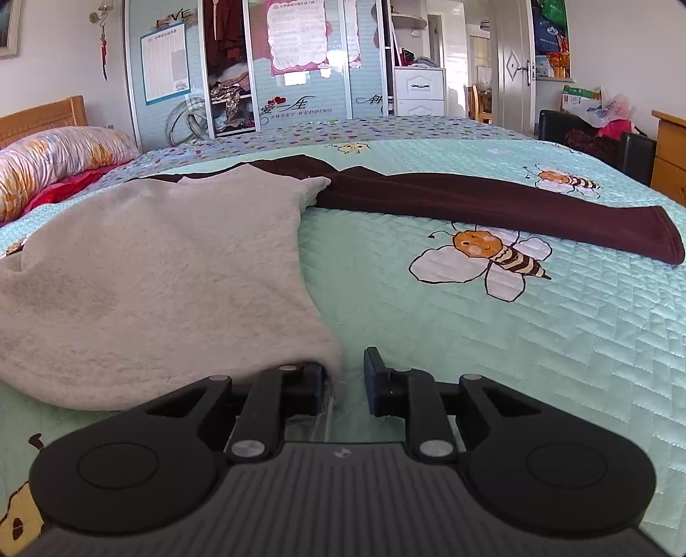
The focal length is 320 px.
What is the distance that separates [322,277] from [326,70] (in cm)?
227.5

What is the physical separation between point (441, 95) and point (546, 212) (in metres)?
2.23

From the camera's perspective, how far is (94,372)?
12.3cm

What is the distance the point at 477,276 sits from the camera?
0.671ft

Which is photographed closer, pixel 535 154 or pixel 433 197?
pixel 433 197

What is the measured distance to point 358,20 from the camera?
172.2 centimetres

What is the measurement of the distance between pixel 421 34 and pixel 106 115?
2668 millimetres

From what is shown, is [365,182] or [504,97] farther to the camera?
[504,97]

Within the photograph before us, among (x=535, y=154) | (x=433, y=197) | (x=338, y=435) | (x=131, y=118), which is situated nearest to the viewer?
(x=338, y=435)

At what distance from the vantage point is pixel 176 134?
210.0 centimetres

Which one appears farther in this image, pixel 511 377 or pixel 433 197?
pixel 433 197

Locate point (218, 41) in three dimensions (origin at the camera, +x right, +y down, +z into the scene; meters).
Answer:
(-0.953, -1.829, 1.792)

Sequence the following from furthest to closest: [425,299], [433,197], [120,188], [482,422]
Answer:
1. [120,188]
2. [433,197]
3. [425,299]
4. [482,422]

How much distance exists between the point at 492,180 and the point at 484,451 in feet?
1.15

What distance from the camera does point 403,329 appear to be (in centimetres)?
16.6

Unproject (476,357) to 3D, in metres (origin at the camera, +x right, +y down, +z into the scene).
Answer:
(0.065, 0.038, 0.144)

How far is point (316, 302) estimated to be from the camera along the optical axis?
190 millimetres

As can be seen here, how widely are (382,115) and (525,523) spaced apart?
2.46 metres

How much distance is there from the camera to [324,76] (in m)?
1.95

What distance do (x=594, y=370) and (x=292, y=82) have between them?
2.40m

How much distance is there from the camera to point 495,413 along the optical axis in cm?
6.4

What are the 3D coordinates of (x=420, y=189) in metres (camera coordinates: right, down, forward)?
(0.081, -0.096, 0.321)

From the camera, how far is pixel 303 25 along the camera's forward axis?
5.642 feet
